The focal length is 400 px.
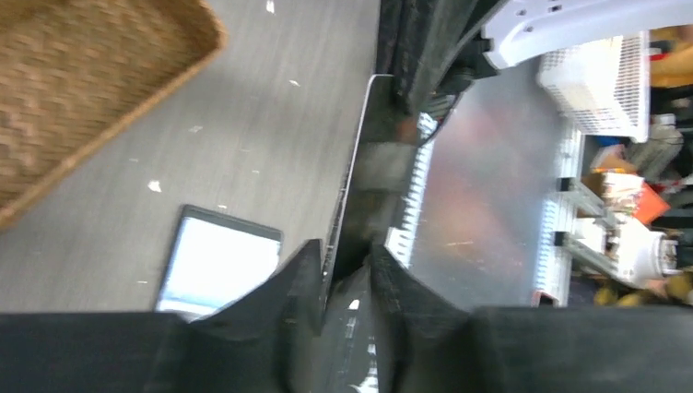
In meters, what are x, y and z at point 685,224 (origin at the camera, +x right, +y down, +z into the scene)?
(2.323, 0.193, 2.676)

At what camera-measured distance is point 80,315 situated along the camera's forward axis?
34 millimetres

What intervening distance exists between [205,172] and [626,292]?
3.485 feet

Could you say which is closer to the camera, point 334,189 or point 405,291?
point 405,291

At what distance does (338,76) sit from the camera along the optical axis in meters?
0.483

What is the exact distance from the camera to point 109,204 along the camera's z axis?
1.083 ft

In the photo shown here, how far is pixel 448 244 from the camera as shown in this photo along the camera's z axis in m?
0.589

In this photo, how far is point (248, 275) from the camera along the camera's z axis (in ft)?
1.286

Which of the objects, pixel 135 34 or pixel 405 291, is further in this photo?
pixel 135 34

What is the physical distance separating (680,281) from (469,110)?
71.5 centimetres

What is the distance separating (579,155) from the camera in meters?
0.877

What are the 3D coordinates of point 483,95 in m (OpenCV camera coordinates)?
(0.229, -0.169, 0.662)

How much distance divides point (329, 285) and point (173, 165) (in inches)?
11.02

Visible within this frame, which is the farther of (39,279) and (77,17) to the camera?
(77,17)

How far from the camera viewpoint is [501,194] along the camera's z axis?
68.1 centimetres

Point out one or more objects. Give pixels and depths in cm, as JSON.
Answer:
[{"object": "card holder", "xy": [217, 264], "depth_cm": 37.4}, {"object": "brown woven tray", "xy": [52, 93], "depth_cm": 31.0}]

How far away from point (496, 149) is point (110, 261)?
23.07 inches

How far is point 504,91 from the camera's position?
703mm
